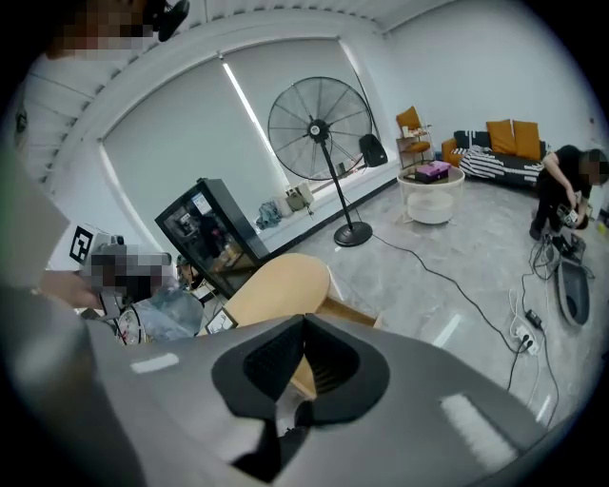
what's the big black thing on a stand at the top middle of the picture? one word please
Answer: fan
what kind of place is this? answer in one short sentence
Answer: it's an indoor room with white walls and a shiny grey floor.
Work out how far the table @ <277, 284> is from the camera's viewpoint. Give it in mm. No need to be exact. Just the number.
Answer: 687
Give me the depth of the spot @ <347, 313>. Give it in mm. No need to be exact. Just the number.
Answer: 536
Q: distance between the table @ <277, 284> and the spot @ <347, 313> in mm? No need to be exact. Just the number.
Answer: 352
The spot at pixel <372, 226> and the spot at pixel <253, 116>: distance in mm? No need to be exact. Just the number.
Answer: 1780
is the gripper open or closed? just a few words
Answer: closed or nearly closed
